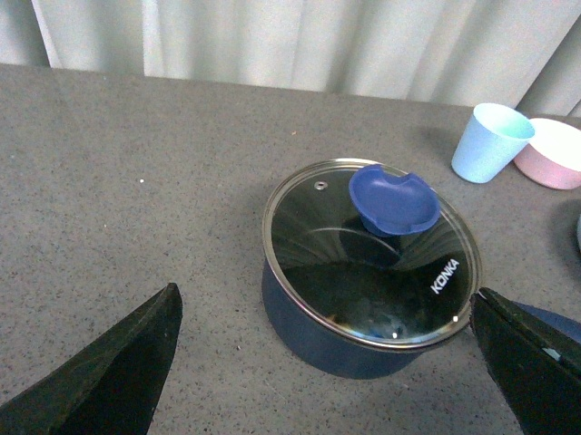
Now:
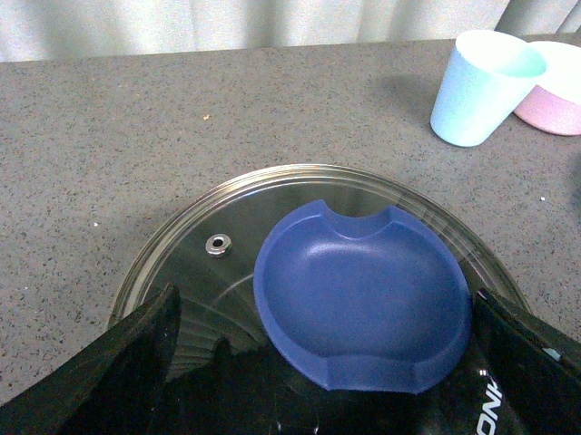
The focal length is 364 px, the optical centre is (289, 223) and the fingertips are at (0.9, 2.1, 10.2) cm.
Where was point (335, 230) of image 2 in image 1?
[384, 179]
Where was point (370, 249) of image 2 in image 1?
[399, 188]
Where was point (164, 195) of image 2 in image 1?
[264, 176]
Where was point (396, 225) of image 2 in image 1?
[408, 182]
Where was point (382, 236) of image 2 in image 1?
[405, 184]
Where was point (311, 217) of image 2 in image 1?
[374, 170]
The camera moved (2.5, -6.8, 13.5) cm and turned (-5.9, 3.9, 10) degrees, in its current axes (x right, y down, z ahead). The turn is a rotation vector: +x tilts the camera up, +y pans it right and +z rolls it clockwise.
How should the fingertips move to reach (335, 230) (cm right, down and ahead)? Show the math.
In image 1: (384, 179)
Lens distortion: small
Without the rotation = (384, 179) rotated by (5.9, -3.9, -10) degrees = (347, 128)
Shift in y = 128 - 230 = -102 px
Pixels from centre = 128 - 223 = -95 px
Depth = (focal length * move down - pixels from centre * move ahead) / shift = (364 * (-6.8) - (-95) * 13.5) / (-102) = (-2475.2 - (-1282.5)) / (-102) = -1192.7 / (-102) = 11.7 cm
Right of the camera = (x - centre x) * depth / focal length = (335 - 289) * 11.7 / 364 = 1.5 cm
Down from the camera = (y - centre y) * depth / focal length = (230 - 223) * 11.7 / 364 = 0.2 cm
From the fingertips = (right, down, depth) - fingertips = (1.5, 0.2, 11.7) - (0.9, 2.1, 10.2) = (0.6, -1.9, 1.5) cm
Between the fingers? no
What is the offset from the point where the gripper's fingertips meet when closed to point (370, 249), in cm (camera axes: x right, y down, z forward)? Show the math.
In image 1: (399, 188)
Lens distortion: small
Without the rotation = (399, 188) rotated by (5.9, -3.9, -10) degrees = (363, 134)
Shift in y = 134 - 249 = -115 px
Pixels from centre = 134 - 223 = -89 px
Depth = (focal length * move down - pixels from centre * move ahead) / shift = (364 * (-6.8) - (-89) * 13.5) / (-115) = (-2475.2 - (-1201.5)) / (-115) = -1273.7 / (-115) = 11.1 cm
Right of the camera = (x - centre x) * depth / focal length = (370 - 289) * 11.1 / 364 = 2.5 cm
Down from the camera = (y - centre y) * depth / focal length = (249 - 223) * 11.1 / 364 = 0.8 cm
From the fingertips = (right, down, depth) - fingertips = (2.5, 0.8, 11.1) - (0.9, 2.1, 10.2) = (1.6, -1.3, 0.9) cm
Between the fingers? maybe
